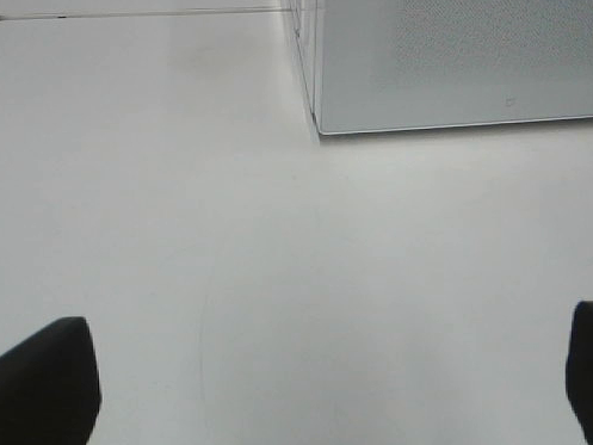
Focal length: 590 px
hey which is further back, the spot at (55, 291) or the spot at (146, 155)
Answer:
spot at (146, 155)
hey which is further back, the spot at (192, 116) or the spot at (152, 215)
Answer:
spot at (192, 116)
Depth estimate for the spot at (566, 301), please. In centimeters, please. No need to be exact. Number only.
Answer:
35
